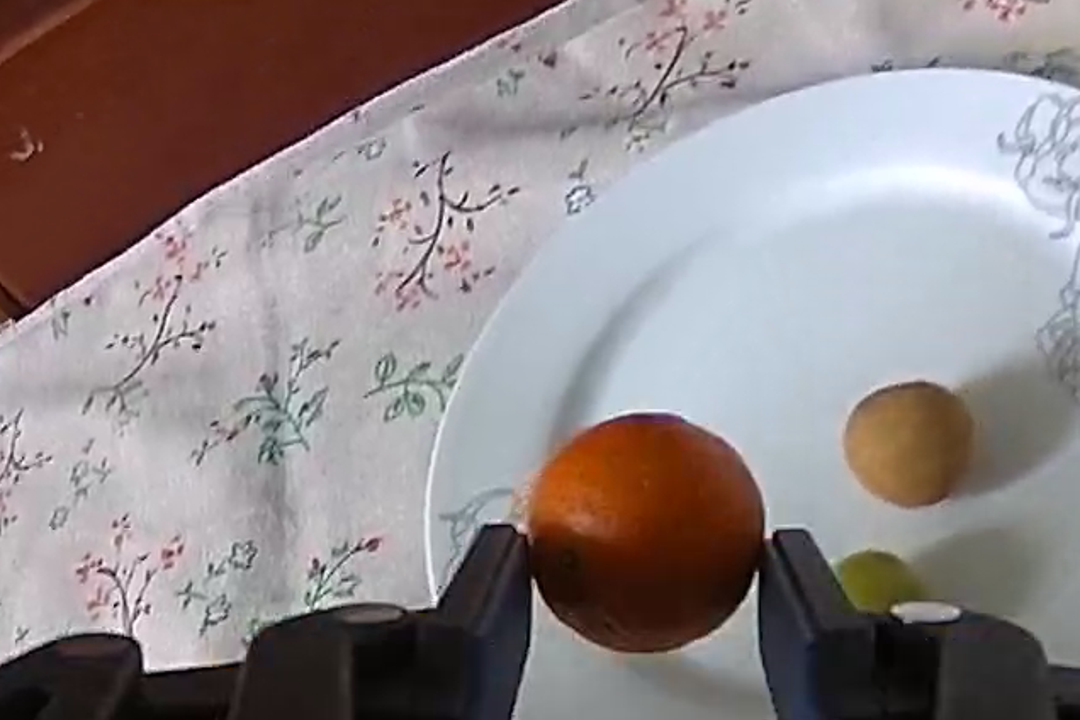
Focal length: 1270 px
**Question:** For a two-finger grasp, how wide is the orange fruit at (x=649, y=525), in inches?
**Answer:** 1.0 in

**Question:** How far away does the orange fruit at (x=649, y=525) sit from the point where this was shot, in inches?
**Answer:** 5.4 in

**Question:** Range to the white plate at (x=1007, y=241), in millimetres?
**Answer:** 301 mm

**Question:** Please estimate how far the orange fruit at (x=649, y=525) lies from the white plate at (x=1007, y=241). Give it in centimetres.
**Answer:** 18.9 cm

